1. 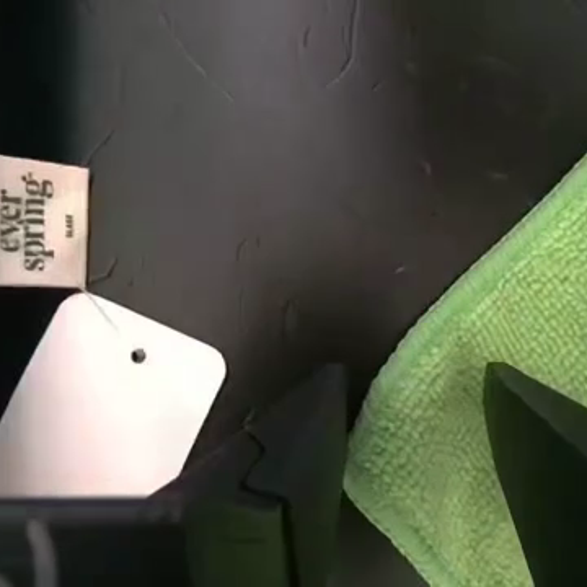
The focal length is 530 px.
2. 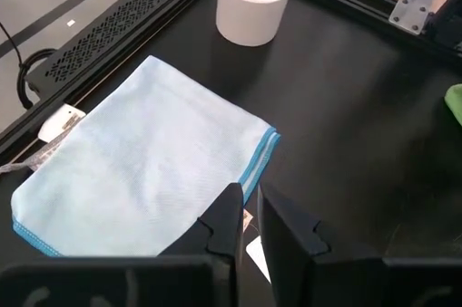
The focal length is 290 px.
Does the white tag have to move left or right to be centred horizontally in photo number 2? Right.
